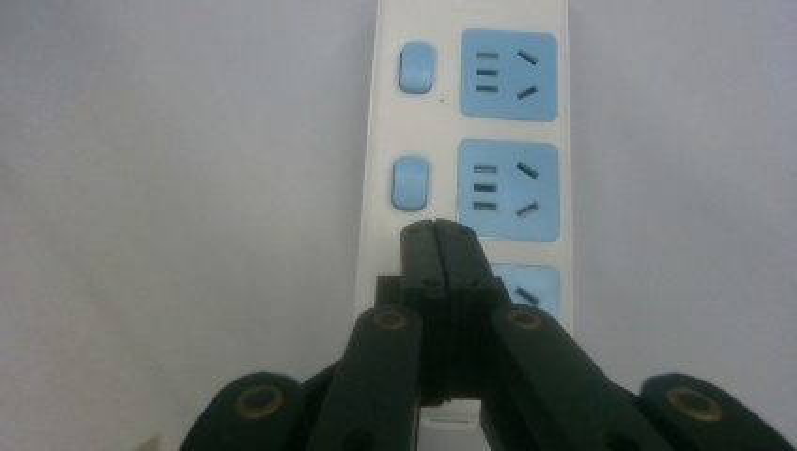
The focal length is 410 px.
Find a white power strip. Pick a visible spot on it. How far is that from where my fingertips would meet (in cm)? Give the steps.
Where the fingertips would meet: pixel (430, 249), depth ≈ 11.2 cm
White power strip: pixel (468, 156), depth ≈ 14.0 cm
Forward = object depth - fingertip depth = 14.0 - 11.2 = 2.8 cm
Right of the fingertips ≈ 1.6 cm
Down from the fingertips ≈ -3.0 cm
Distance = √(forward² + right² + down²) = √(2.8² + 1.6² + (-3.0)²) = 4.4 cm
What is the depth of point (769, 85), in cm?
17.8
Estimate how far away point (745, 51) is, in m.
0.18
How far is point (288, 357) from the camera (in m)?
0.16
